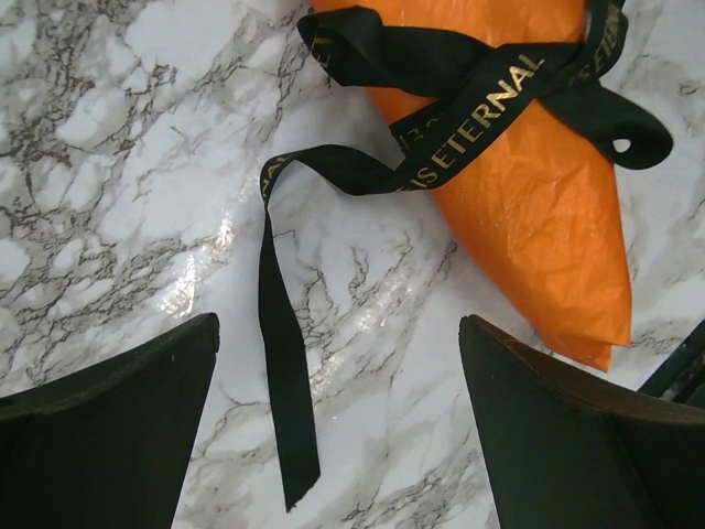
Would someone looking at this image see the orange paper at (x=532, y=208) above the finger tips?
yes

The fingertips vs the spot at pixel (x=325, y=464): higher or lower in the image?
higher

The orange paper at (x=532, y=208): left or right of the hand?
right

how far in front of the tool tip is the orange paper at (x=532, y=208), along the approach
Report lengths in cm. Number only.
7

